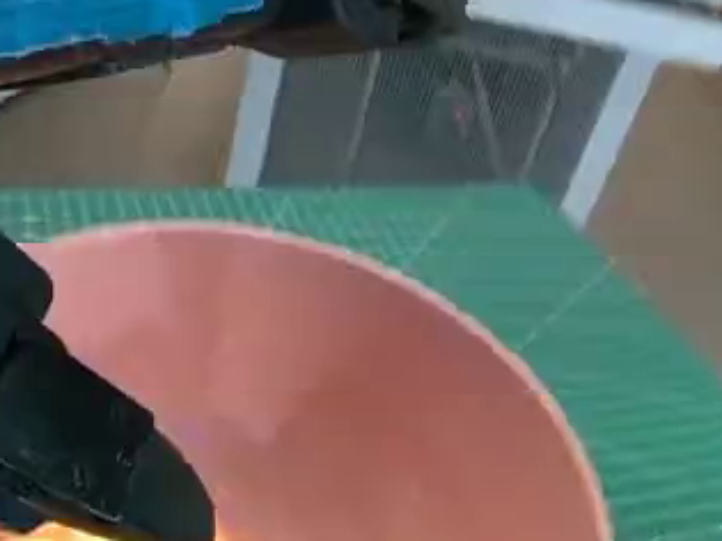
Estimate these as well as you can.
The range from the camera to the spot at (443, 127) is 4.2 feet.
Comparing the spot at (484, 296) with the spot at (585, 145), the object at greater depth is the spot at (585, 145).
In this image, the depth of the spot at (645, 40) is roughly 3.6 feet.
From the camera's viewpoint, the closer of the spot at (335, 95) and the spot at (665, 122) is the spot at (335, 95).
